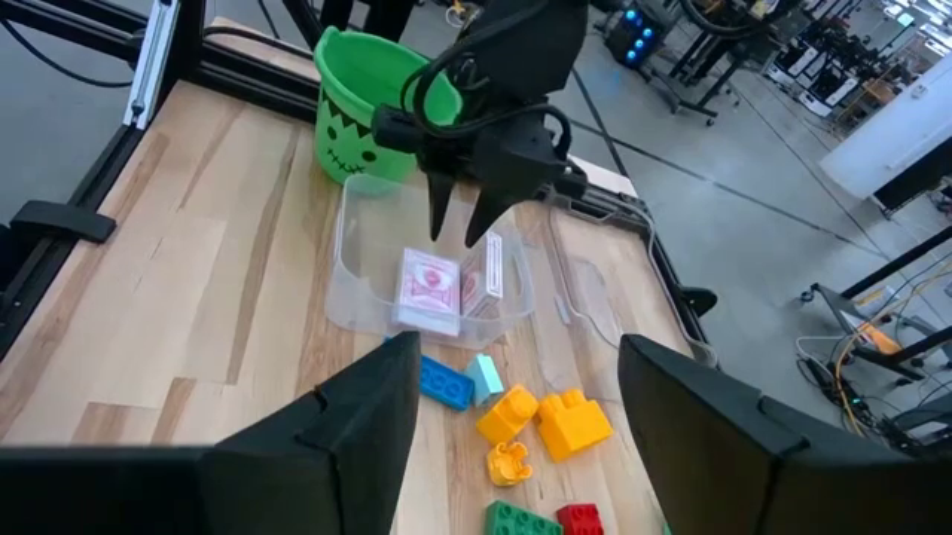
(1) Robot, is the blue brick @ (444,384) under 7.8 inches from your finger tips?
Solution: no
